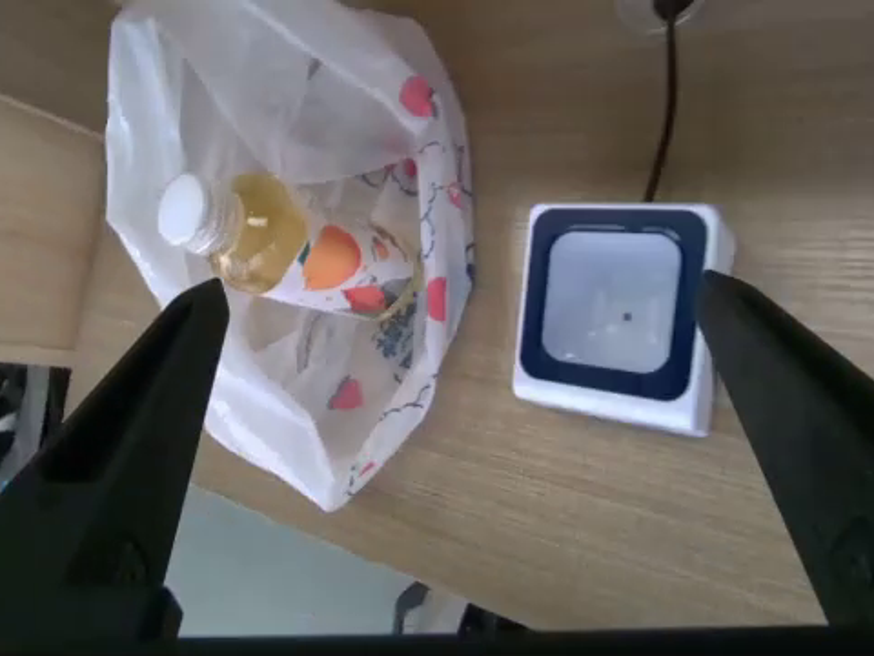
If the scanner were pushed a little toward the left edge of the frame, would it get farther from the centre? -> no
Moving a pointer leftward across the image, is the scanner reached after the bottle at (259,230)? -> no
